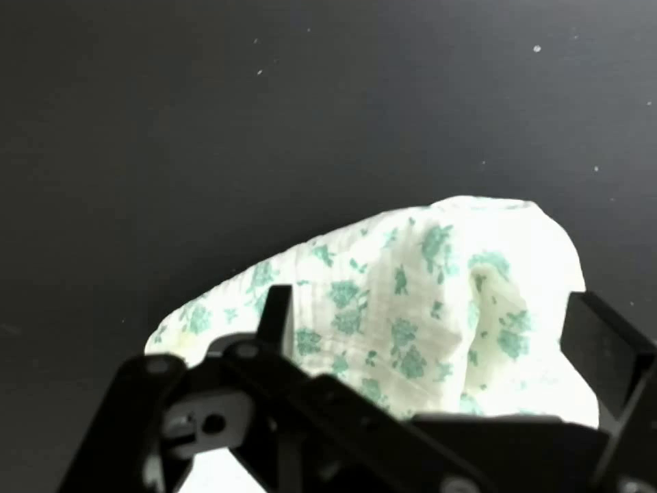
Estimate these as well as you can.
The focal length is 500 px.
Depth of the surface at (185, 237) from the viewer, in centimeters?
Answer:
25.3 centimeters
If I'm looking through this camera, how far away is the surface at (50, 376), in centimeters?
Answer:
28.2 centimeters
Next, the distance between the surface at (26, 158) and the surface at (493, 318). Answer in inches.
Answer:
9.1 inches
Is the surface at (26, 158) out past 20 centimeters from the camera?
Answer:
Yep
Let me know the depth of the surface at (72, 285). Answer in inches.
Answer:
10.5 inches
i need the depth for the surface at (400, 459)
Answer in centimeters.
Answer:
7.4 centimeters
